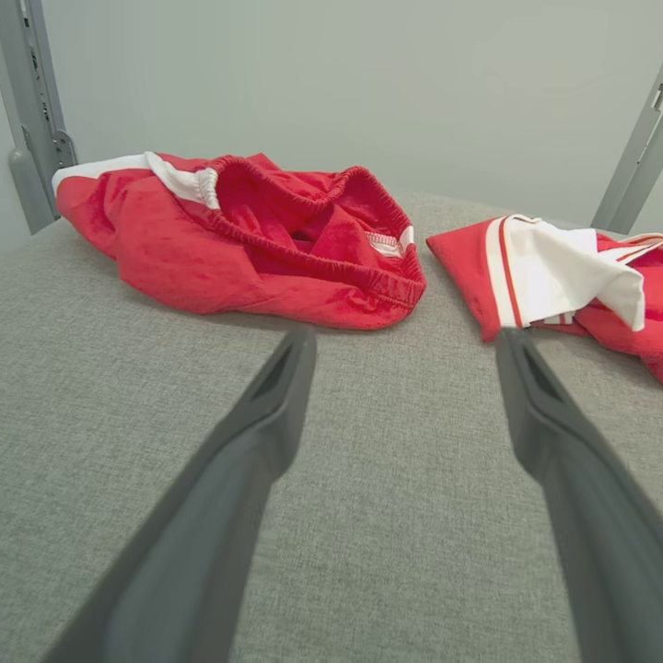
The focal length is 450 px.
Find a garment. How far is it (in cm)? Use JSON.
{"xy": [229, 233], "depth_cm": 26.6}
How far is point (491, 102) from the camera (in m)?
0.708
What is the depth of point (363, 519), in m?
0.192
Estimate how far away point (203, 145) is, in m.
0.795
